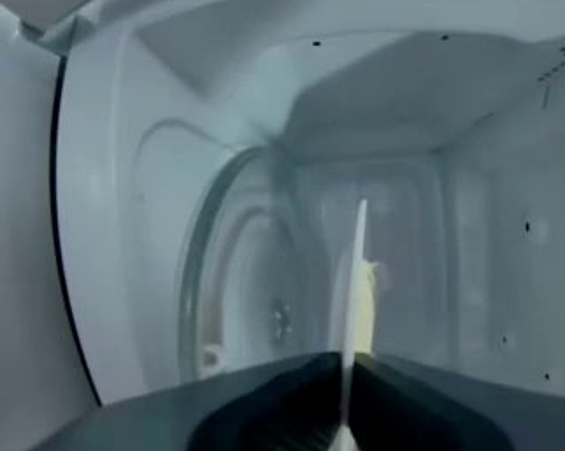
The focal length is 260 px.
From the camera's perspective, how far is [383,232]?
28.0 centimetres

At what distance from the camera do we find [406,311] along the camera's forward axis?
0.923 ft

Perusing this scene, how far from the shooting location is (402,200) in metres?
0.270

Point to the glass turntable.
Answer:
(220, 278)

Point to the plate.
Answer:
[355,290]

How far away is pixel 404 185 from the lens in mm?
268
